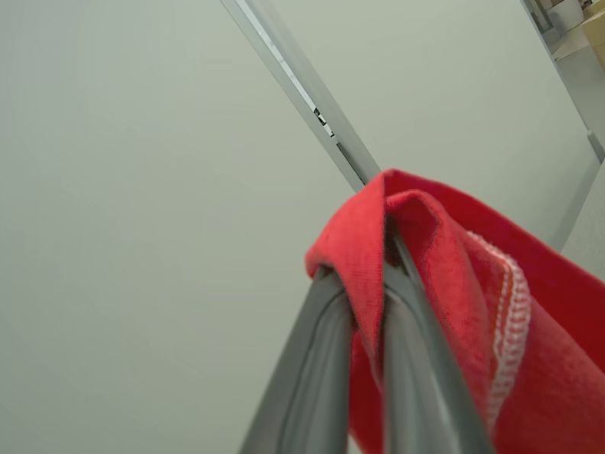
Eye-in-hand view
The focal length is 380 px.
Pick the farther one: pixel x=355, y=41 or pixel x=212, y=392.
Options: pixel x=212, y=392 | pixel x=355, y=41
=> pixel x=355, y=41
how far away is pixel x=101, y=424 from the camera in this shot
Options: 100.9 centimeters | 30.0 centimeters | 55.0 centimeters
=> 55.0 centimeters
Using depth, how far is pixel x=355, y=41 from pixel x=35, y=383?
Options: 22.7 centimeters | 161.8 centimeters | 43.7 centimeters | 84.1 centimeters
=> 84.1 centimeters
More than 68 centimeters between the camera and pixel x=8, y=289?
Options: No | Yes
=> No
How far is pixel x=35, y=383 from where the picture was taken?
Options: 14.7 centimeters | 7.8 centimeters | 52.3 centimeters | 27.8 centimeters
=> 52.3 centimeters
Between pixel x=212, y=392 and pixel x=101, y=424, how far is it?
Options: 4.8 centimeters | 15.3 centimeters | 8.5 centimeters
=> 15.3 centimeters
